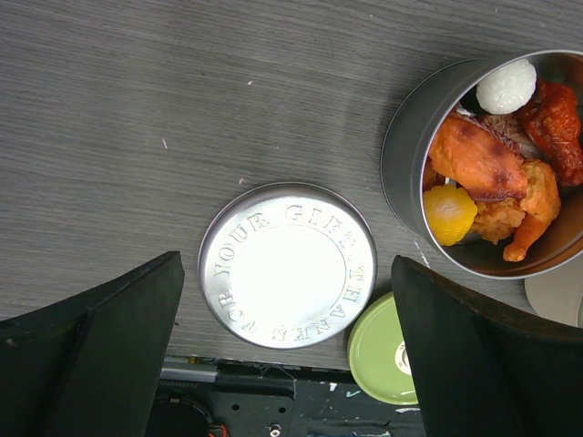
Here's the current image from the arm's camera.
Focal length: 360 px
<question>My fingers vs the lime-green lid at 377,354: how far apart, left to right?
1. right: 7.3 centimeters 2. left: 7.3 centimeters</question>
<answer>1. right: 7.3 centimeters</answer>
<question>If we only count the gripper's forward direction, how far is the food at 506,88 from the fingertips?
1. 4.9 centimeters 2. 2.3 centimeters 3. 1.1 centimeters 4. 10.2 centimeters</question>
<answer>4. 10.2 centimeters</answer>
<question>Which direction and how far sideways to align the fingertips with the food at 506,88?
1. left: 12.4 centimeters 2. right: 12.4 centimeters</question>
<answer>2. right: 12.4 centimeters</answer>
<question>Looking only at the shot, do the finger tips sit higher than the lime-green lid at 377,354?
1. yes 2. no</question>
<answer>1. yes</answer>
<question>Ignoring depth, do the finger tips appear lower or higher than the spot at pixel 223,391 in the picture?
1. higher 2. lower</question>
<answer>1. higher</answer>
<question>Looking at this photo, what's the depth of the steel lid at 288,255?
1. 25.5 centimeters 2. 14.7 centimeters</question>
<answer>1. 25.5 centimeters</answer>
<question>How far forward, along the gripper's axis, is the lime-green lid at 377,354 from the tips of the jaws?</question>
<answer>1.9 centimeters.</answer>
